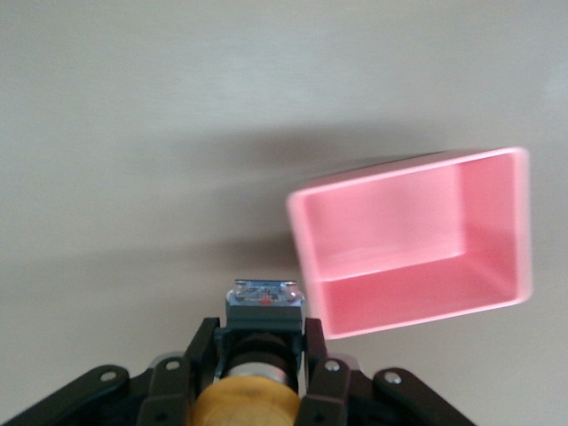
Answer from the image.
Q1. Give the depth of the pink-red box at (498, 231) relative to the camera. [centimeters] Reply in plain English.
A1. The pink-red box at (498, 231) lies at roughly 23.9 centimeters from the camera.

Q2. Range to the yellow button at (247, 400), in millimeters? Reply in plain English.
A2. The depth of the yellow button at (247, 400) is 109 millimeters.

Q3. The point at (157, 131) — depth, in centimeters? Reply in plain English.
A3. The z-distance from the camera to the point at (157, 131) is 27.0 centimeters.

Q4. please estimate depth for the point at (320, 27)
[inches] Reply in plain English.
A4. The point at (320, 27) is at a depth of 9.9 inches.

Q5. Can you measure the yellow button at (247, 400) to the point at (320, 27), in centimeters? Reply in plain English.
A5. The estimated distance from the point at (320, 27) to the yellow button at (247, 400) is 24.6 centimeters.

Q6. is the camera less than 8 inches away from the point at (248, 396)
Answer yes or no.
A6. Yes

